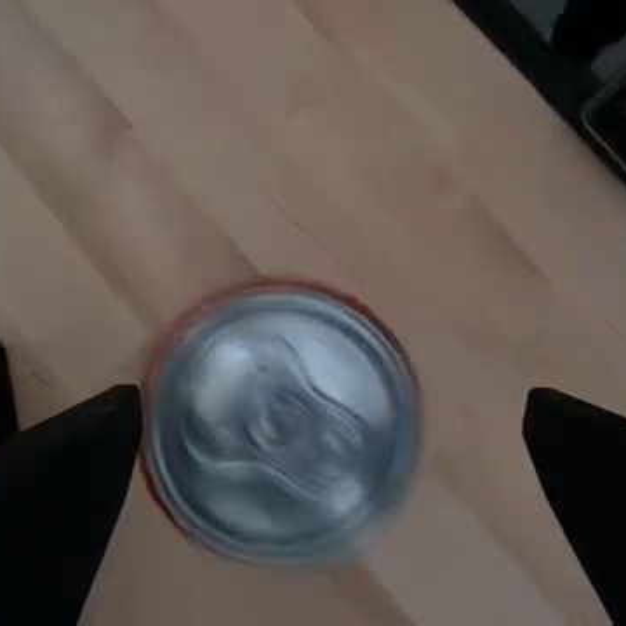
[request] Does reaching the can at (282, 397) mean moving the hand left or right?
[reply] left
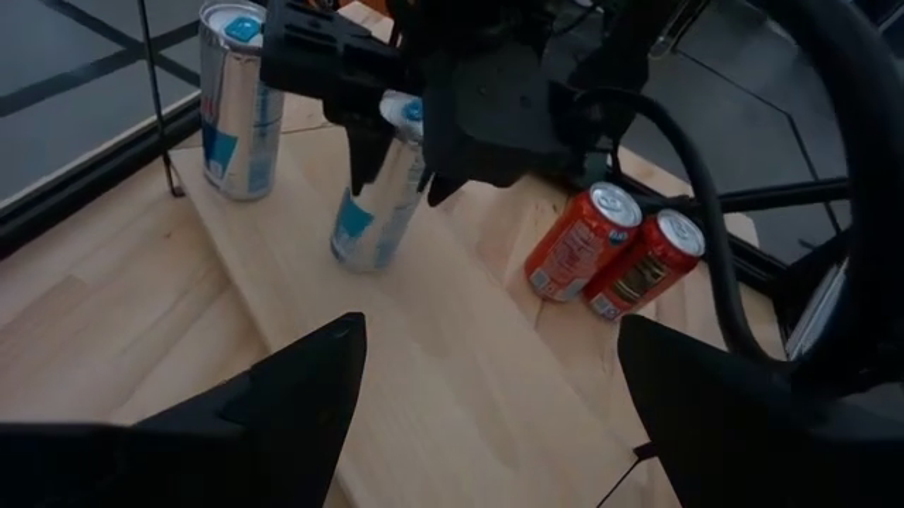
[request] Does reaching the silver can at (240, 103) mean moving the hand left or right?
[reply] left
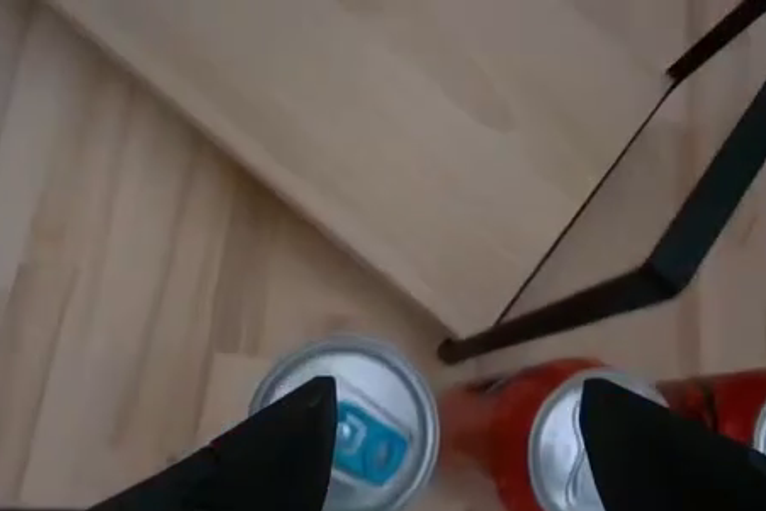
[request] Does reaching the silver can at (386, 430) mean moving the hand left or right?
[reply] left
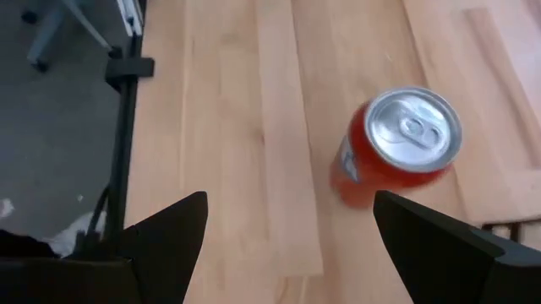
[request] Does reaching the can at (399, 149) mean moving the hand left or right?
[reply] right
